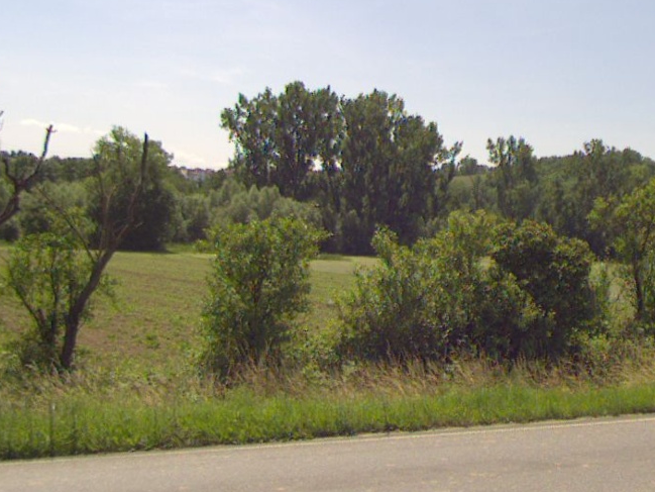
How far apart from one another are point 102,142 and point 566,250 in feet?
29.4

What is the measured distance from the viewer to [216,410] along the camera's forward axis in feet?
32.2

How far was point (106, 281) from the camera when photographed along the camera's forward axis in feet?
56.4

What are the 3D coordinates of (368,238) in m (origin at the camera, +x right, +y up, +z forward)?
(0.78, 0.11, 18.33)

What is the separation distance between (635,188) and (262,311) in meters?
10.8

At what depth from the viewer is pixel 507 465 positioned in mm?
7724

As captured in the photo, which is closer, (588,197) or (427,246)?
(427,246)

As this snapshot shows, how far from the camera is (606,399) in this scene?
11783mm

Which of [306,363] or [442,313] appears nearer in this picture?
[306,363]

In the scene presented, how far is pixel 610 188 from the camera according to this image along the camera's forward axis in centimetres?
2432

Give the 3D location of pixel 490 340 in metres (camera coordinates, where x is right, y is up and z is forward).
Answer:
(3.12, -1.73, 18.59)

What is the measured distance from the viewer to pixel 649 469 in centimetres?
779

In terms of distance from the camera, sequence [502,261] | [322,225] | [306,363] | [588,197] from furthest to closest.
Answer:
[588,197]
[502,261]
[306,363]
[322,225]

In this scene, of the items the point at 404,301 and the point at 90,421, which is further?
the point at 404,301

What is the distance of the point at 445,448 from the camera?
8909mm

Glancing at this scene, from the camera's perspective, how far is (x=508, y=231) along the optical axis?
19255mm

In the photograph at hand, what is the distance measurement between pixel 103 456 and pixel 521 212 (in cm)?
1311

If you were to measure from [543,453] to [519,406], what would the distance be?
8.85 feet

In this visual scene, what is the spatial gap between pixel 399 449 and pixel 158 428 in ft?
7.42

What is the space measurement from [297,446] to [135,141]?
895 centimetres

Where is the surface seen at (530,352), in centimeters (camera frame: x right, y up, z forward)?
(379, -190, 1823)

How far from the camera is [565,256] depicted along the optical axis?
19269mm

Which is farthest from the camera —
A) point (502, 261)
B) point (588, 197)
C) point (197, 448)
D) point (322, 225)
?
point (588, 197)
